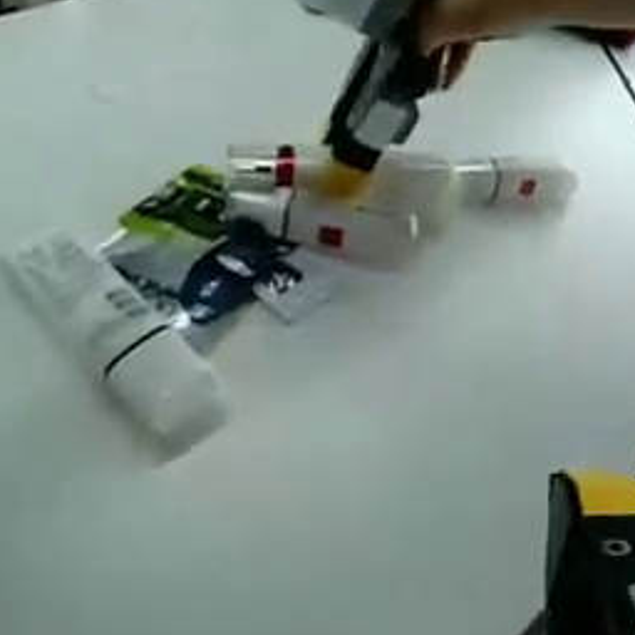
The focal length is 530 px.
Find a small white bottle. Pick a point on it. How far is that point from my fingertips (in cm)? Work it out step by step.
Where the fingertips would meet: at (231, 445), depth ≈ 12.4 cm
Small white bottle: at (78, 293), depth ≈ 27.3 cm
Ahead = object depth - fingertip depth = 27.3 - 12.4 = 14.9 cm
Right of the fingertips ≈ -8.6 cm
Down from the fingertips ≈ -2.3 cm
Total distance = √(ahead² + right² + down²) = √(14.9² + (-8.6)² + (-2.3)²) = 17.4 cm
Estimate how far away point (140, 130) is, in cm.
48.2
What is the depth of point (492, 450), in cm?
22.0
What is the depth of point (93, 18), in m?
0.858
